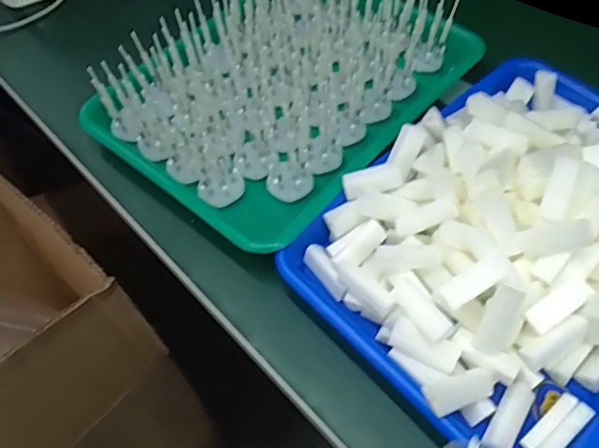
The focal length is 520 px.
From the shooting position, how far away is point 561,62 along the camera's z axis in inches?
31.31

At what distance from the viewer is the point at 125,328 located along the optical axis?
0.540 m

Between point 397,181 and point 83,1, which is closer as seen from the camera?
point 397,181

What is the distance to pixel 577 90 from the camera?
0.451m

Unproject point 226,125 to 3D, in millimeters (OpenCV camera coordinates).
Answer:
(-63, -86, 460)

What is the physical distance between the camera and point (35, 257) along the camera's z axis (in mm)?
831

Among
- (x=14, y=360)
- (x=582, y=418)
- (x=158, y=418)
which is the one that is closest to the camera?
(x=582, y=418)

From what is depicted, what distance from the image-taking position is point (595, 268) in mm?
356

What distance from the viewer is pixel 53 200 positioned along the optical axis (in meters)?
0.846

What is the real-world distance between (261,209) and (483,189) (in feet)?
0.589

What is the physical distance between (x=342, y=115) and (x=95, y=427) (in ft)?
1.376

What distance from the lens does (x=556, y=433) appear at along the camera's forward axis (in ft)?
1.055

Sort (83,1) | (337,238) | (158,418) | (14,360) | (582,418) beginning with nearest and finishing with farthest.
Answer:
(582,418) < (337,238) < (14,360) < (83,1) < (158,418)

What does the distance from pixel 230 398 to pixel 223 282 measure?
0.555 m

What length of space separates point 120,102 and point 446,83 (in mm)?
300

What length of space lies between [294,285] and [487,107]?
0.203 meters

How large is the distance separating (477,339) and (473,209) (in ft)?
0.310

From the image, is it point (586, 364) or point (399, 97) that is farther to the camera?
point (399, 97)

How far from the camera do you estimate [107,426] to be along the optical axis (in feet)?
1.955

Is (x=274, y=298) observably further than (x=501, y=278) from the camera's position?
Yes

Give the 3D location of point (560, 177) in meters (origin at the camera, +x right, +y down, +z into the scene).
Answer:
(0.182, -0.032, 0.356)

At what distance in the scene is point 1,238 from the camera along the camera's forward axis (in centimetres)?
77.0

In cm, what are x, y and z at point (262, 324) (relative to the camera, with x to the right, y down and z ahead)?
(-2.8, 7.5, 39.4)
